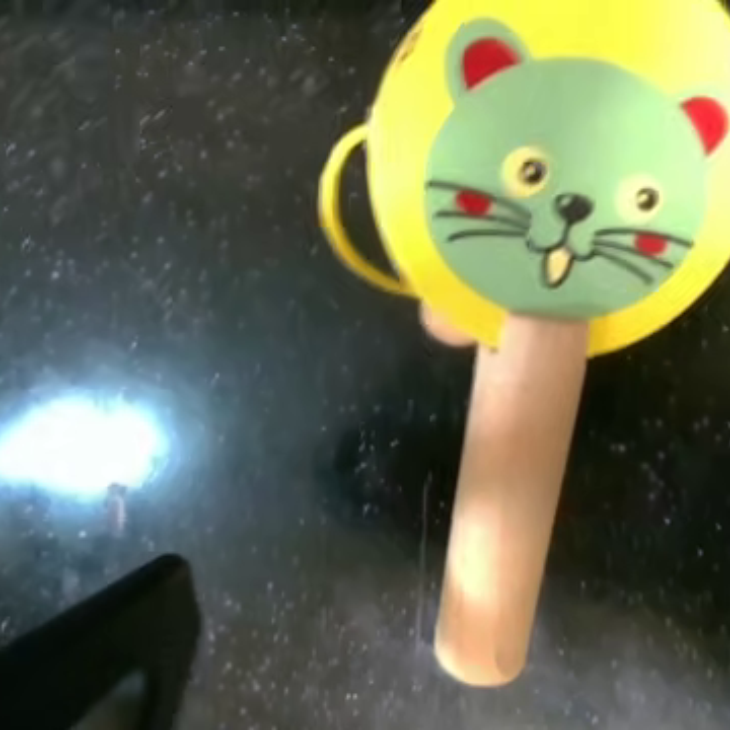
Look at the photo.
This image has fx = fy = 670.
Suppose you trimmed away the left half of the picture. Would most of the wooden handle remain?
yes

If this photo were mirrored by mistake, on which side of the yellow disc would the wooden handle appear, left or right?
right

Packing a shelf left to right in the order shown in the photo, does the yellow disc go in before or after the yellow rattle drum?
after

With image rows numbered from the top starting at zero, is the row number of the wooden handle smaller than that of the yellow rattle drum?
no

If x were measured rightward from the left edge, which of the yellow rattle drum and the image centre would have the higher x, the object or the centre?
the object

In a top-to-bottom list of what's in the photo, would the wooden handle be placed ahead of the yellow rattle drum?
no

